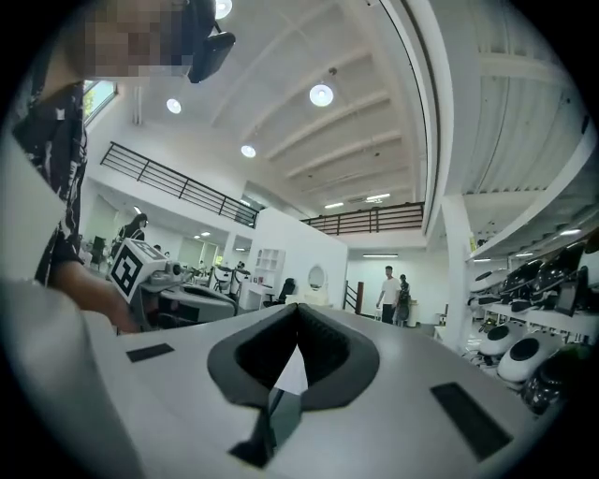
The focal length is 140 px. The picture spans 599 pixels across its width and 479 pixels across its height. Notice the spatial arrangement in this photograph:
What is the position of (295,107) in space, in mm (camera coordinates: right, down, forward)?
(-88, -4298, 3740)

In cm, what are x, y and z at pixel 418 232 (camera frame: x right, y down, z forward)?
(333.6, -10.9, 322.1)

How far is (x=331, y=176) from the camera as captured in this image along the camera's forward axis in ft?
21.38

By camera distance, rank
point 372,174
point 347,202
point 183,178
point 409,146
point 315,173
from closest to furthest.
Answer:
point 409,146, point 183,178, point 372,174, point 315,173, point 347,202

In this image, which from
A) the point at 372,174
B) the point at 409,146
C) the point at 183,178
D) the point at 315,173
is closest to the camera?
the point at 409,146

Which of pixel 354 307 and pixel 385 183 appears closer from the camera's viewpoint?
pixel 354 307

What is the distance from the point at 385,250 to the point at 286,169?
18.850ft

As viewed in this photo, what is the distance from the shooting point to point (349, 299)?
4246mm

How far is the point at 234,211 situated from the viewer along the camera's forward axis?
5322 millimetres

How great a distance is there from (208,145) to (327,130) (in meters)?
4.64

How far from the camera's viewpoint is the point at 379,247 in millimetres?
3849

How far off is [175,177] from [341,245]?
5.61 metres

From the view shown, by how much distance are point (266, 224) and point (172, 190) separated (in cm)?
352.4

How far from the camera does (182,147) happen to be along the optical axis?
3.86m

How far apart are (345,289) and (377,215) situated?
2.75m

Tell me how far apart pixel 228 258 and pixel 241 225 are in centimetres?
131.0

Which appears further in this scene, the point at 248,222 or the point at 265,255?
the point at 248,222

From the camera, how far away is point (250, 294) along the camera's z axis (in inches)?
148.34

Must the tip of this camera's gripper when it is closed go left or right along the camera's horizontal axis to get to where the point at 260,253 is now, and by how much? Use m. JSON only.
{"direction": "left", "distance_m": 1.241}

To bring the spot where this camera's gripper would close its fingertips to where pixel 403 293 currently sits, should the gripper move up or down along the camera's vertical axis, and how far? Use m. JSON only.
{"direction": "down", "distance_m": 1.526}

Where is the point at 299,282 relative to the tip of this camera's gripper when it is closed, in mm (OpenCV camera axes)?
(58, 1115, 3413)

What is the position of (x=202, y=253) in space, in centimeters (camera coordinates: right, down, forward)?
(-611.9, 107.2, 808.4)

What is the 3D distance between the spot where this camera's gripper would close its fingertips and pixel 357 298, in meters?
4.42

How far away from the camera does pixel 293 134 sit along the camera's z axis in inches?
189.14

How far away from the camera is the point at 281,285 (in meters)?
3.88

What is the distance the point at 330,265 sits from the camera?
312.1 centimetres

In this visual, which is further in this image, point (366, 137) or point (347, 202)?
point (347, 202)
